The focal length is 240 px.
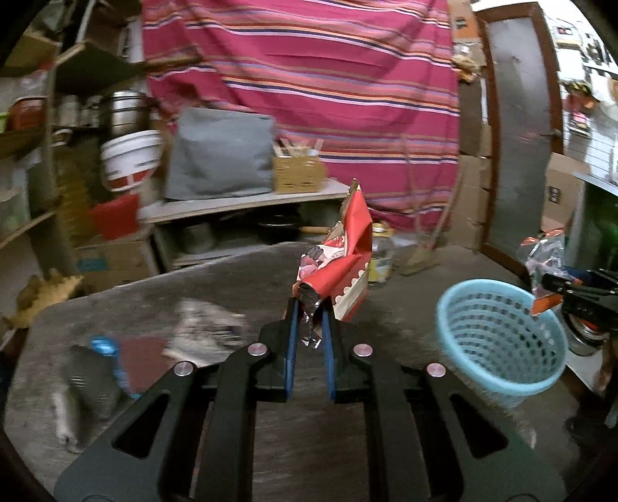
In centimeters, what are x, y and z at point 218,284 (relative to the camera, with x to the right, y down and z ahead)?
(-16.6, 6.8, 41.3)

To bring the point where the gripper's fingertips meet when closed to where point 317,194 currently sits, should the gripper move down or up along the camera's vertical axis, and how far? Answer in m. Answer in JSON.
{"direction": "up", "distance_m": 0.214}

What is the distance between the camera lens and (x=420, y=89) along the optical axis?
1091 millimetres

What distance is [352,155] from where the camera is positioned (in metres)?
1.17

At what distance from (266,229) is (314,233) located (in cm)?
18.1

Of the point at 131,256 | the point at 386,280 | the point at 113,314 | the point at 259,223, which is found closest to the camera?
the point at 113,314

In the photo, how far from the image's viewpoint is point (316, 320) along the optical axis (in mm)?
111

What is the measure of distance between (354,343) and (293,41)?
128.0 cm

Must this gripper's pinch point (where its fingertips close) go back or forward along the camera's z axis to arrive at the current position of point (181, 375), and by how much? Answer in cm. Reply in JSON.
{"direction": "back", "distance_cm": 7.4}

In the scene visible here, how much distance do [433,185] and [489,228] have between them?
21.04 inches

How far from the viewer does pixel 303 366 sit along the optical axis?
0.817 ft

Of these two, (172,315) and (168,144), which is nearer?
(172,315)

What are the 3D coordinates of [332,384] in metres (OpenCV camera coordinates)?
(0.007, 0.041, 0.063)

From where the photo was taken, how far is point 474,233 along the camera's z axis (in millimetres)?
1457

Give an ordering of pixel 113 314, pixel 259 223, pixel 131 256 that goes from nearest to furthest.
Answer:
pixel 113 314 → pixel 131 256 → pixel 259 223

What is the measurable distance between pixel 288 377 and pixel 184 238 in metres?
0.93

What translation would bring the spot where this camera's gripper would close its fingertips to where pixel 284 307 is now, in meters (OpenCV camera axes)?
(-0.036, 0.056, 0.219)

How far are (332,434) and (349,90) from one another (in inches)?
51.80

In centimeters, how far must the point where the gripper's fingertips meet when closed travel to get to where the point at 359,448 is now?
15.3

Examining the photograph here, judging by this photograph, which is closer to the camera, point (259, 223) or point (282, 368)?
point (282, 368)

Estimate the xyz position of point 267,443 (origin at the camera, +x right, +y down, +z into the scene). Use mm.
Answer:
(-38, 180, 161)

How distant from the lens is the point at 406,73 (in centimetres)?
103.8

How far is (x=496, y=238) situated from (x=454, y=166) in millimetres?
595

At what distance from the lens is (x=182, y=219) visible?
83.9 centimetres

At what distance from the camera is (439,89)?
1109mm

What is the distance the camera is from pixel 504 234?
1224 millimetres

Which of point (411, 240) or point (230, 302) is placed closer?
point (230, 302)
